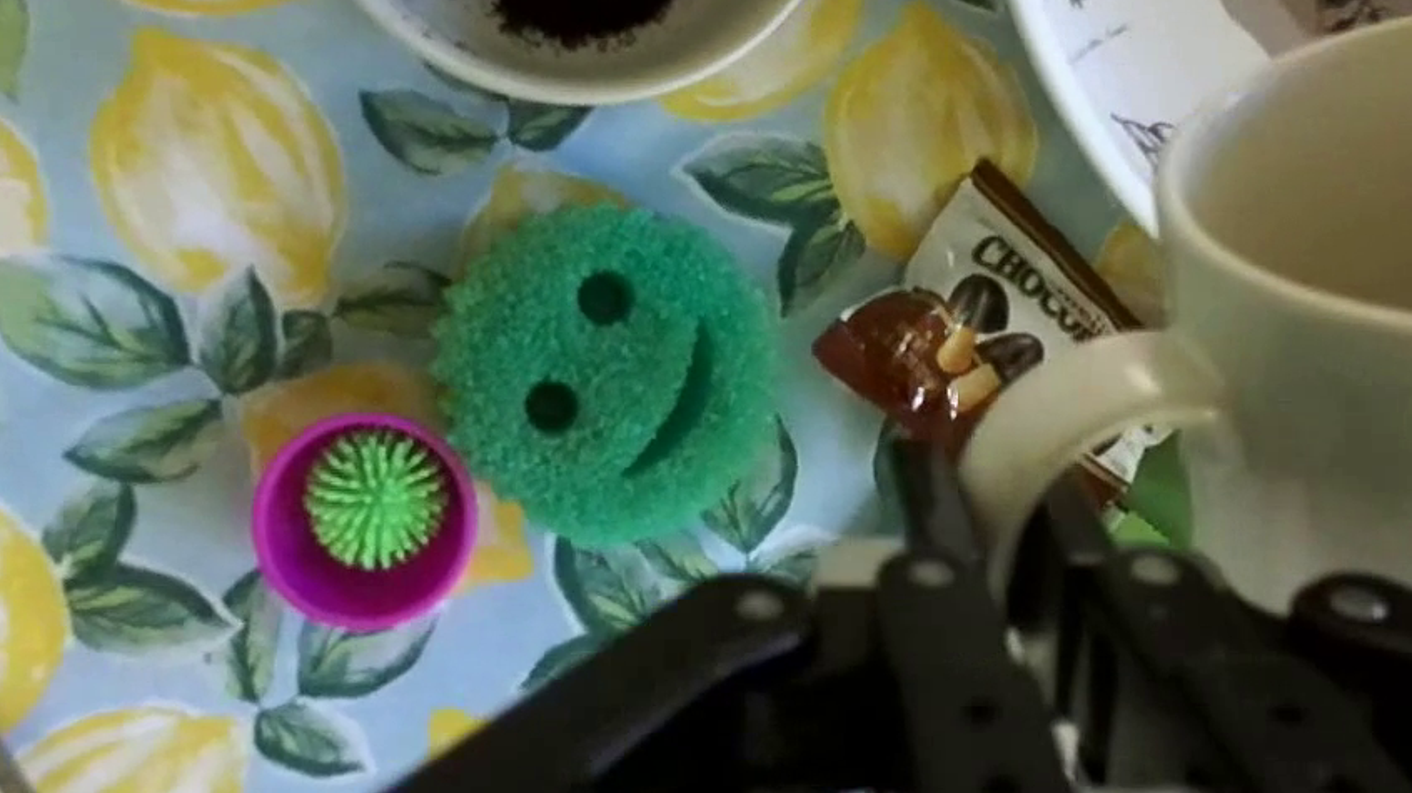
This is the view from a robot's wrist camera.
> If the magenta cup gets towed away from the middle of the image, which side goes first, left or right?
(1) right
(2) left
(2)
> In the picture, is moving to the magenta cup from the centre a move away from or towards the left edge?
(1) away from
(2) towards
(2)
